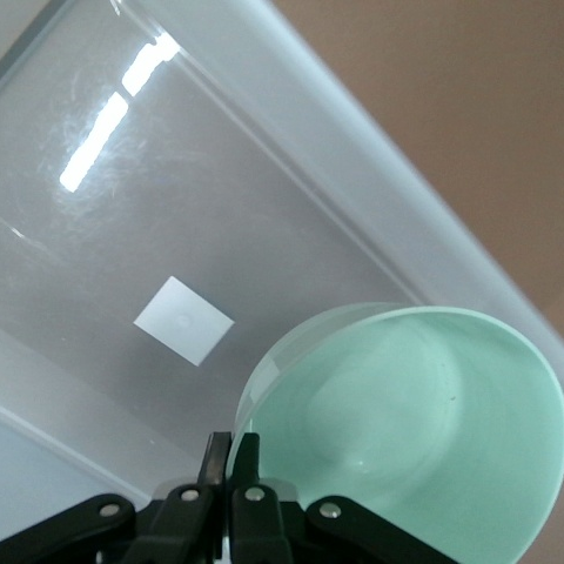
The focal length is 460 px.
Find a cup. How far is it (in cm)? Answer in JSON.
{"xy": [424, 414], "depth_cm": 19.5}
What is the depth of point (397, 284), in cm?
28.2
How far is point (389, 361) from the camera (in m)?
0.189
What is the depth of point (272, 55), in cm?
17.1
